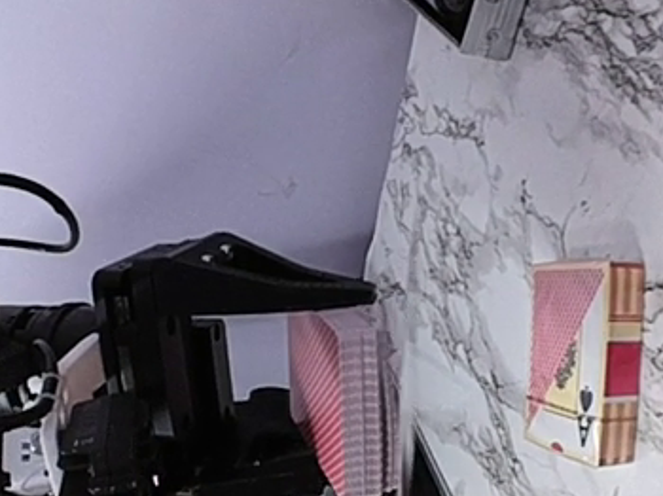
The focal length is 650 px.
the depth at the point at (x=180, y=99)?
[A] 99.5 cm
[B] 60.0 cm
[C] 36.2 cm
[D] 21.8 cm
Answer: B
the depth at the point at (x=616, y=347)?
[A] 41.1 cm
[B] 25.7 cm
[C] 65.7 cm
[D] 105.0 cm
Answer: B
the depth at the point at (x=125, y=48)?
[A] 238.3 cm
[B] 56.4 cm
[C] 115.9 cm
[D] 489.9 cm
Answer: B
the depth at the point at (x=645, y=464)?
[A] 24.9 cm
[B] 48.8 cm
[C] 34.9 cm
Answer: A
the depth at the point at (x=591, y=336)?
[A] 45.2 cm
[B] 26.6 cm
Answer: B
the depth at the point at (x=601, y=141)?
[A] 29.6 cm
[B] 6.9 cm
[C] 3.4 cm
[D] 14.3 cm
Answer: A
